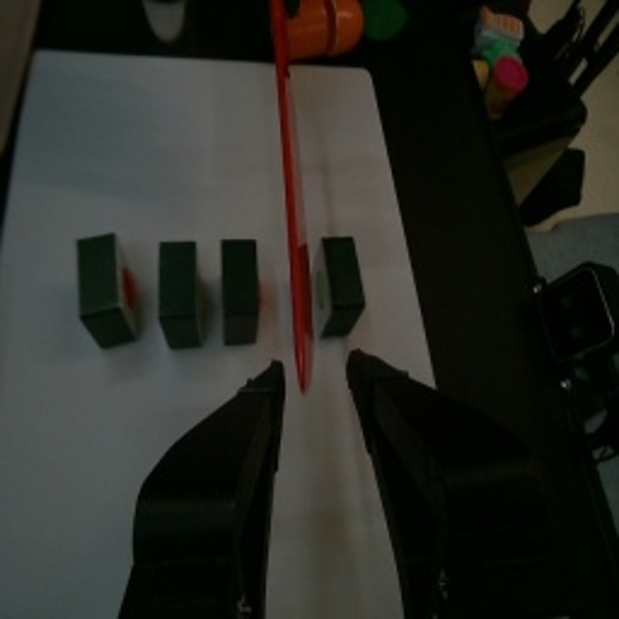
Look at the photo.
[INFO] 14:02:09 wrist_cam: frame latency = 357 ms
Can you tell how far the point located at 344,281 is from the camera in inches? About 7.9 in from the camera.
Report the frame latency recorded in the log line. The frame latency is 357 ms.
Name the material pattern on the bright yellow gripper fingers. The gripper fingers are black, not yellow.
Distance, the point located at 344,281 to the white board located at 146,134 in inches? My estimate is 6.2 in.
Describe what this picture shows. A black two-fingered gripper reaches over a white board holding a row of small dark blocks and a long, thin red object that looks like a knife.
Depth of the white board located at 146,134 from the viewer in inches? About 9.8 in from the camera.
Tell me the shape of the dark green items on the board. They are rectangular blocks.
